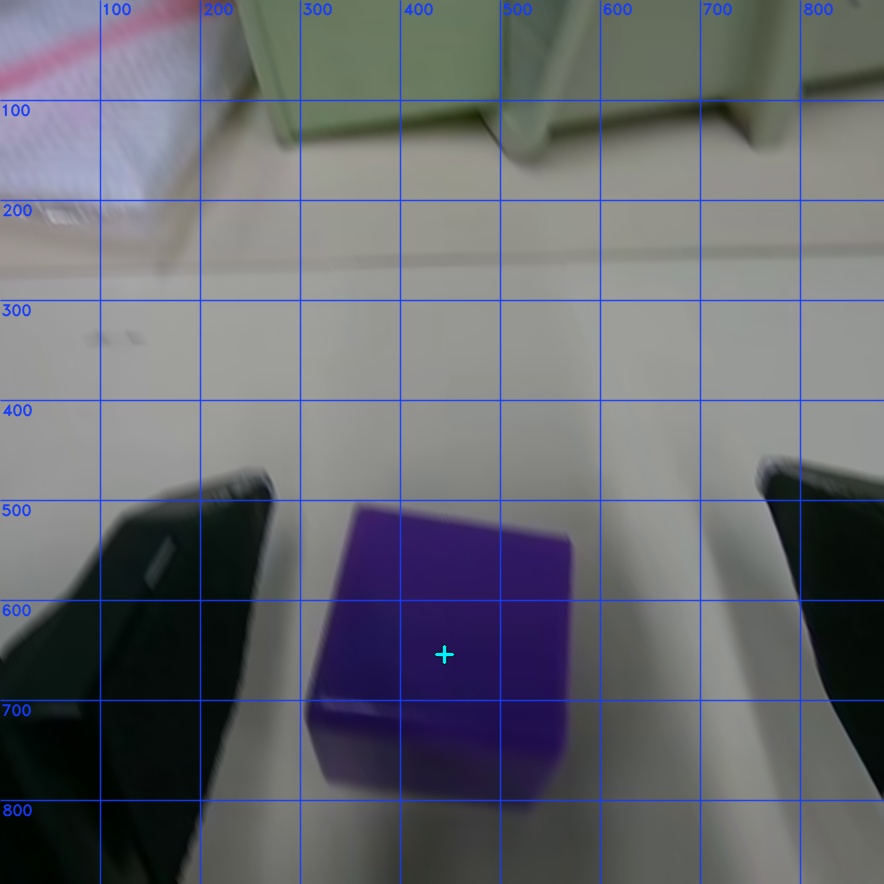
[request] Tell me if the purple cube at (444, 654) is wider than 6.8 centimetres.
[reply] No
